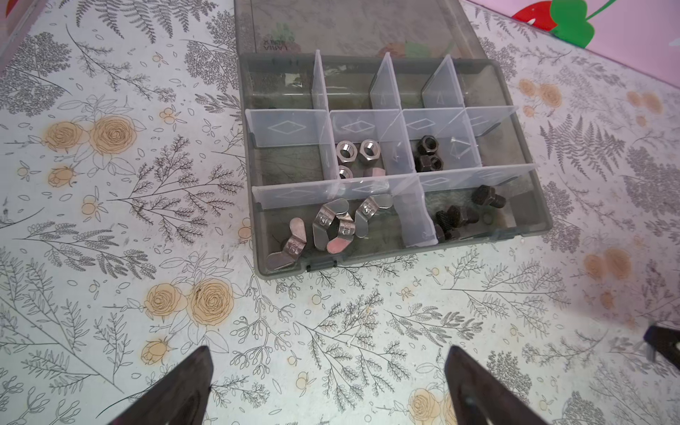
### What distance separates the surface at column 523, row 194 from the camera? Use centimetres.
roughly 26.1 cm

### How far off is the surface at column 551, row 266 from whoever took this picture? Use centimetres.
roughly 28.7 cm

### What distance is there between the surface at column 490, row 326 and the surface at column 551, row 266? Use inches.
roughly 4.5 in

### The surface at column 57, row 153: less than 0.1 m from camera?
no

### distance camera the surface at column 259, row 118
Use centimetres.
roughly 21.0 cm

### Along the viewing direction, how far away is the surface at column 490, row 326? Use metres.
roughly 0.256 m

